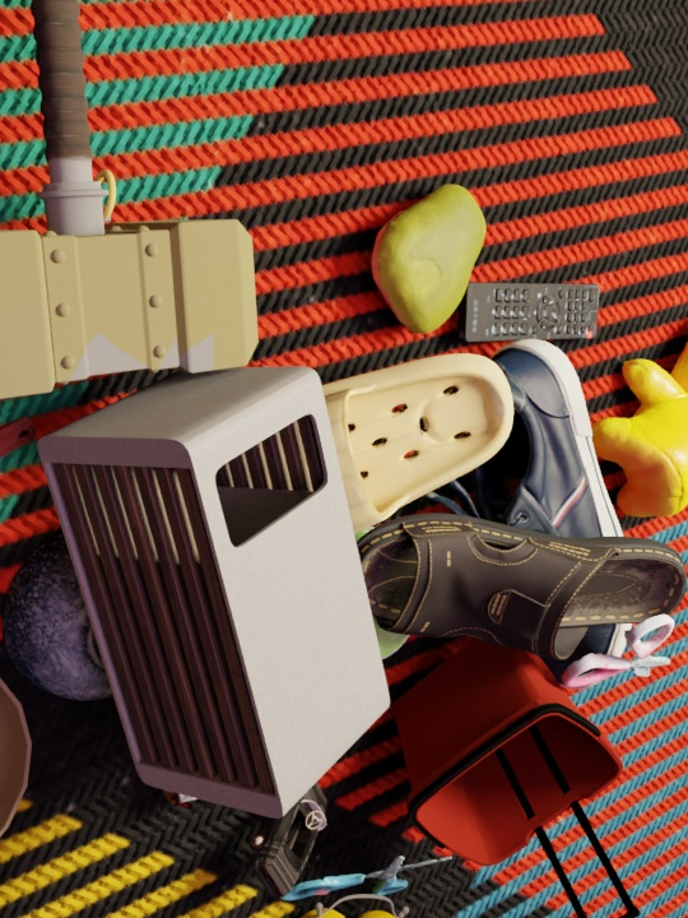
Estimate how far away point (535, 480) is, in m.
0.85
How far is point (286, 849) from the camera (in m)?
0.83
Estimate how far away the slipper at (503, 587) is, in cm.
83.0
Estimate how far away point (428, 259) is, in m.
0.82
